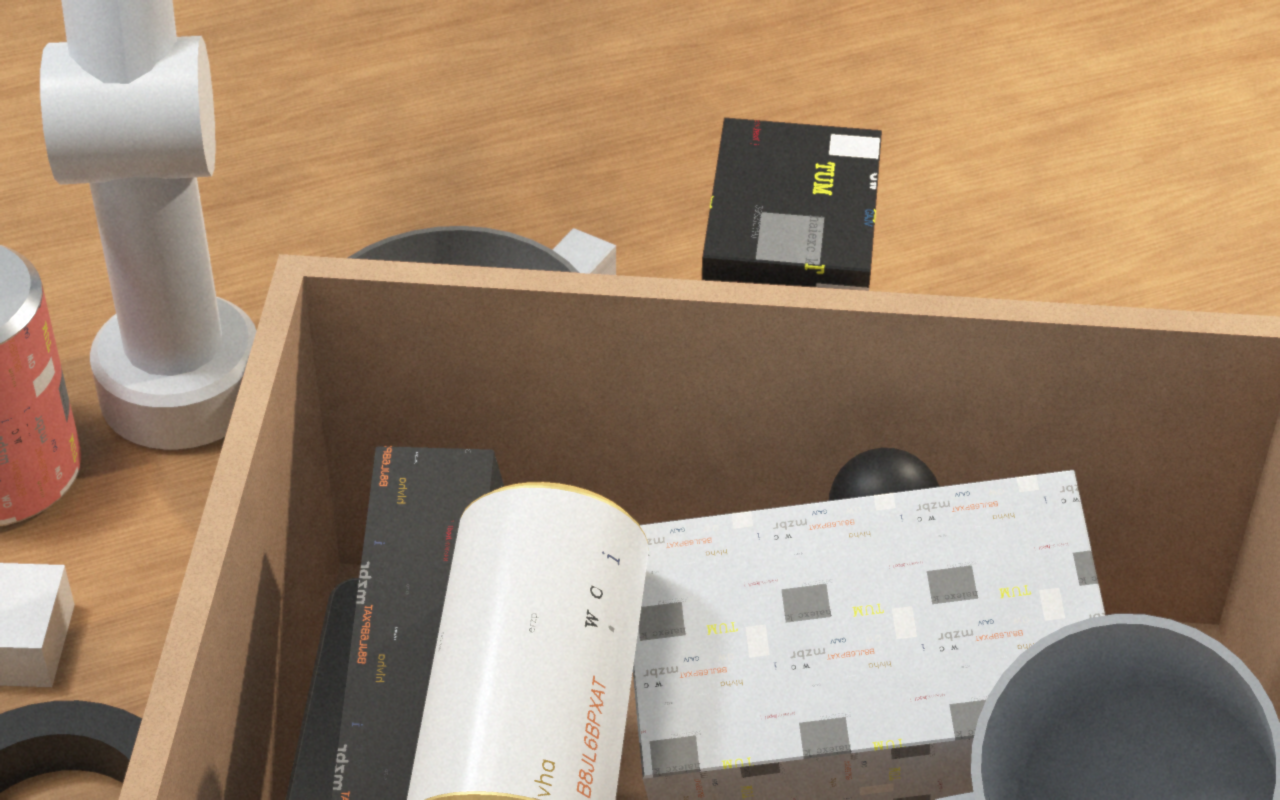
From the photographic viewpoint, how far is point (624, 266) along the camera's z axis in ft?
3.79

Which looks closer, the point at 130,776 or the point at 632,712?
the point at 130,776

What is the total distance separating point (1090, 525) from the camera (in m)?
0.96

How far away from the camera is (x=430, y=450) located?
85.6 centimetres

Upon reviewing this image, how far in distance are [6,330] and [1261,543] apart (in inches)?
20.22

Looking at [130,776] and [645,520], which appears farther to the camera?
[645,520]

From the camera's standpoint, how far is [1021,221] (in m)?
1.18

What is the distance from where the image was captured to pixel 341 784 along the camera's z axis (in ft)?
2.63

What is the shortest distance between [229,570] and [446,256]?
1.073 ft

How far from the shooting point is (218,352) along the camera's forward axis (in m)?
1.06

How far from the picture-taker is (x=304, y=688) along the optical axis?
952 mm

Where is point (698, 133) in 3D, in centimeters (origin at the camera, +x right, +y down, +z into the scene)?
(3.1, -14.0, 123.1)

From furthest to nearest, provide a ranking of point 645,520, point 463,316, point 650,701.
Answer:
1. point 645,520
2. point 463,316
3. point 650,701

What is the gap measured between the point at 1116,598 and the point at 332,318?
13.73 inches

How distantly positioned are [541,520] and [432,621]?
75 millimetres

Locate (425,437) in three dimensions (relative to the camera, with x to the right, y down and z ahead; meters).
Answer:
(-0.087, 0.015, 0.953)

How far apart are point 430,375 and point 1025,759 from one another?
29.2 cm

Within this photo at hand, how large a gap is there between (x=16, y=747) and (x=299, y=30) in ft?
1.67

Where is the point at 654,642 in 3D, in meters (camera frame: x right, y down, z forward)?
(0.005, 0.084, 0.809)

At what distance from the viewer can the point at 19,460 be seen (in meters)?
1.00

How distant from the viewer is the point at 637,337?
90.3 centimetres

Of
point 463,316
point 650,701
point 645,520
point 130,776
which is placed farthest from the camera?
point 645,520
